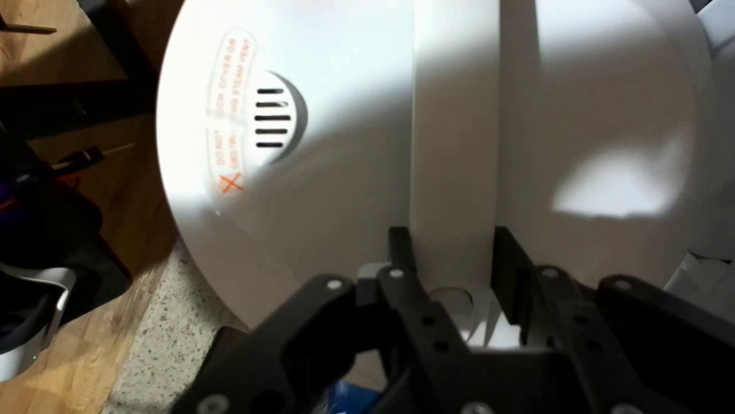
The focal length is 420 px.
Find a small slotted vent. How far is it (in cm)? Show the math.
Pixel: (274, 111)
Opposite edges: (269, 162), (276, 76)
Size in the image = √((276 − 269)² + (162 − 76)²) = 86 px
Actual size ≈ 3.7 cm
Distance = focal length × actual size ÷ size in the image = 420 × 3.7 ÷ 86 = 18.1 cm
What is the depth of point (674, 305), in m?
0.11
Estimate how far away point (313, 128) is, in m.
0.19
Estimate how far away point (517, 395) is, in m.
0.08
